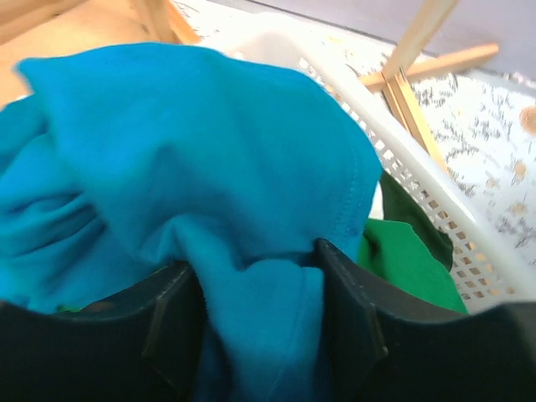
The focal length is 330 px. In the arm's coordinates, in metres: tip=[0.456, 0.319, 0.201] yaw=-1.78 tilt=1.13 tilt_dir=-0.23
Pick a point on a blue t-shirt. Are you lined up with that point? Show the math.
Blue t-shirt: at (193, 142)
Going straight down, the gripper lands at: (265, 247)
Error right in the picture ~ -0.025 m
Error up in the picture ~ 0.027 m
Picture right, in the arm's axes = (cos(yaw), sin(yaw)) = (cos(-1.78), sin(-1.78)) = (-0.208, -0.978)
Picture up, in the arm's axes = (-sin(yaw), cos(yaw)) = (0.978, -0.208)
Move = error right * picture right + error up * picture up = -0.025 * (-0.208, -0.978) + 0.027 * (0.978, -0.208) = (0.032, 0.019) m
Goal = tip + move = (0.456, 0.319) + (0.032, 0.019) = (0.488, 0.338) m
Distance to move = sqrt(0.032**2 + 0.019**2) = 0.037 m
Lined up (within 0.02 m)? 0.037 >= 0.02, so no
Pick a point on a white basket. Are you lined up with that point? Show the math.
White basket: at (435, 193)
Going straight down, the gripper lands at: (265, 247)
Error right in the picture ~ 0.131 m
Error up in the picture ~ 0.052 m
Picture right, in the arm's axes = (cos(yaw), sin(yaw)) = (cos(-1.78), sin(-1.78)) = (-0.208, -0.978)
Picture up, in the arm's axes = (-sin(yaw), cos(yaw)) = (0.978, -0.208)
Move = error right * picture right + error up * picture up = 0.131 * (-0.208, -0.978) + 0.052 * (0.978, -0.208) = (0.024, -0.139) m
Goal = tip + move = (0.456, 0.319) + (0.024, -0.139) = (0.480, 0.180) m
Distance to move = sqrt(0.024**2 + (-0.139)**2) = 0.141 m
Lined up (within 0.02 m)? 0.141 >= 0.02, so no
